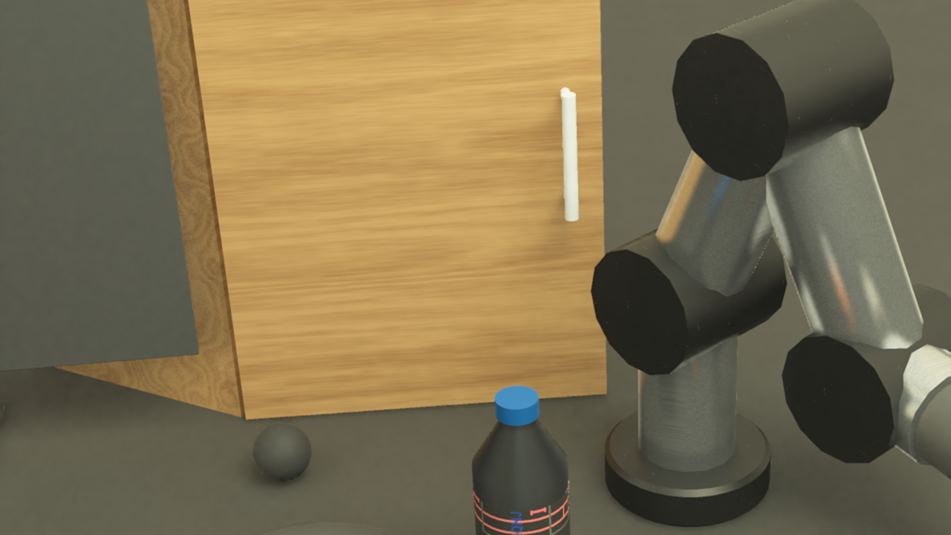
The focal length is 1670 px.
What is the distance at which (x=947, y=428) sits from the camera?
3.703 ft

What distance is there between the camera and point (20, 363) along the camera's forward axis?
138.6 cm

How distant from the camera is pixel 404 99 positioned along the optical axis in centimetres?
131.6

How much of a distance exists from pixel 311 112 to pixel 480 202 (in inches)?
6.17

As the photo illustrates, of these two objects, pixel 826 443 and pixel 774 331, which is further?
pixel 774 331

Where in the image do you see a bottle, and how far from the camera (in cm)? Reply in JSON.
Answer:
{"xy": [520, 472], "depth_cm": 112.9}

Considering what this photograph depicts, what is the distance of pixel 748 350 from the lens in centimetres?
151.1

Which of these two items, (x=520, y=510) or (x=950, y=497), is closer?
(x=520, y=510)

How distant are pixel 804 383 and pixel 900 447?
82 mm

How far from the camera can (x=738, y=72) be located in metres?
1.06

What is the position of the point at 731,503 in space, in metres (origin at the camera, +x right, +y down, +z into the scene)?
(0.196, 0.181, 1.277)

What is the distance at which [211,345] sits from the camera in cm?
143.4

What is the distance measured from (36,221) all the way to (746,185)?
569 millimetres

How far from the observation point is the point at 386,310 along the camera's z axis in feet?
4.61

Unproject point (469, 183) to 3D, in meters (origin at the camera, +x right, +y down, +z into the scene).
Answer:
(-0.005, -0.068, 1.353)

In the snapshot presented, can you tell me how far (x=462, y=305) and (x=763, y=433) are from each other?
27.1 centimetres

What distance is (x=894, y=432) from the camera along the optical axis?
116.4 centimetres

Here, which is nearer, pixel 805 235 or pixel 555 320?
pixel 805 235
